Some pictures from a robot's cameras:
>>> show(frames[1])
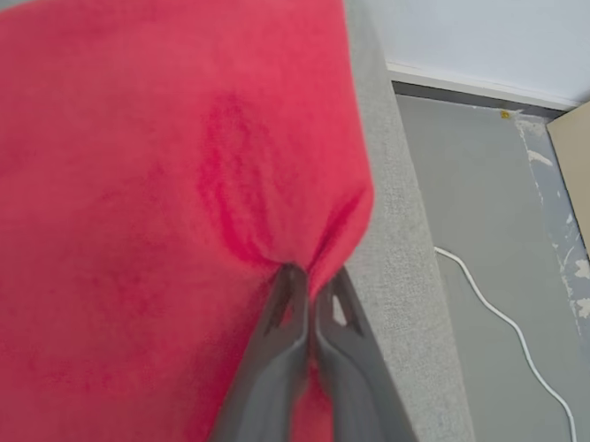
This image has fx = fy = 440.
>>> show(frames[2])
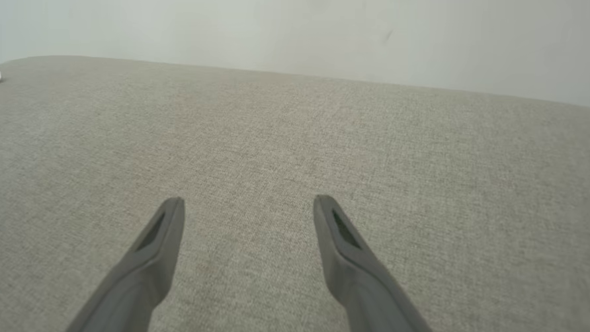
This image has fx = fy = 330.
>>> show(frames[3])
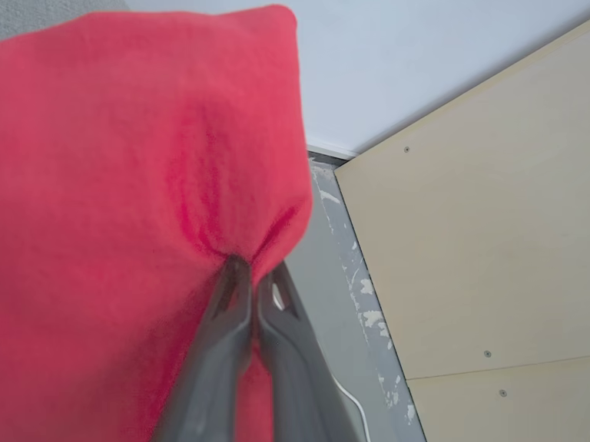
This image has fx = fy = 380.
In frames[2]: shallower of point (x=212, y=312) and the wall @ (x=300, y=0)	Point (x=212, y=312).
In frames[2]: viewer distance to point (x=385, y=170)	176 millimeters.
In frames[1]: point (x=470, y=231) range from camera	739 millimeters.
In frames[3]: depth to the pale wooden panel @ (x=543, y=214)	721 millimeters.
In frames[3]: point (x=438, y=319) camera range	828 millimeters.
